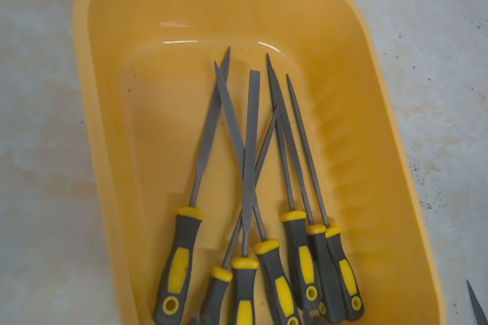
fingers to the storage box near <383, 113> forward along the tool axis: 10.6 centimeters
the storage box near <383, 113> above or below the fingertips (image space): above
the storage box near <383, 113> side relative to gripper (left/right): right
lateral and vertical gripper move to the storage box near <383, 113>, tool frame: 8.5 centimeters right / 3.1 centimeters up
